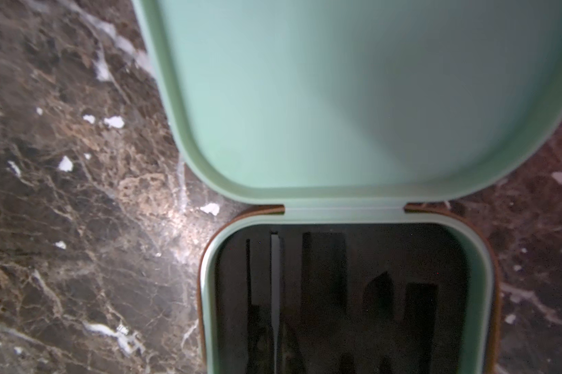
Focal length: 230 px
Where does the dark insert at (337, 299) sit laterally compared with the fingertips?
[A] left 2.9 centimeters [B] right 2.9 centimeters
B

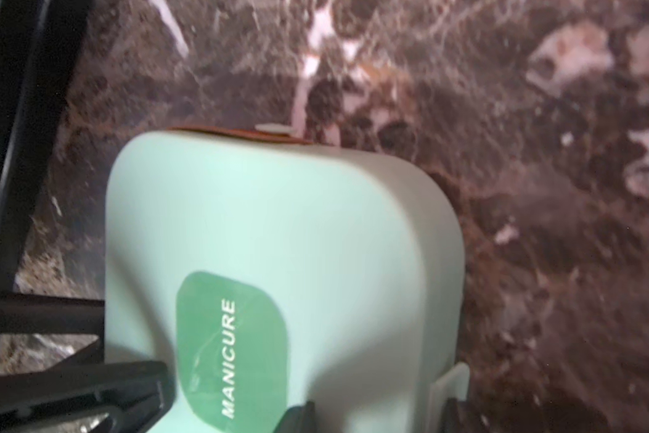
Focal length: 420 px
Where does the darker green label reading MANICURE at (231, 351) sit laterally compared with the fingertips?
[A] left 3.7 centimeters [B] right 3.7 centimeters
A

